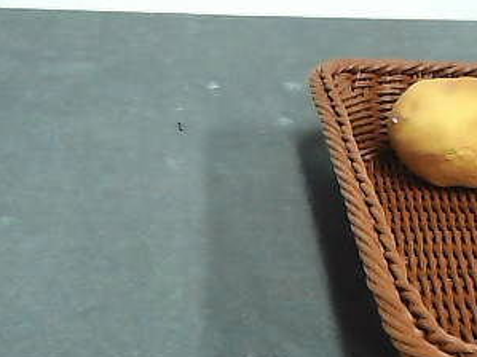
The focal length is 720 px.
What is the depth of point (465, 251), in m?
0.37
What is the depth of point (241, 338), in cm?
31.6
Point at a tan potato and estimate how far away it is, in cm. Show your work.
Location: (463, 133)
Edge pixels: (466, 78), (466, 185)
Span in pixels = 185 - 78 = 107 px
True span ~ 5.9 cm
Distance = focal length * true span / span in pixels = 720 * 5.9 / 107 = 39.7 cm
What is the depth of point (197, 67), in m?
0.60
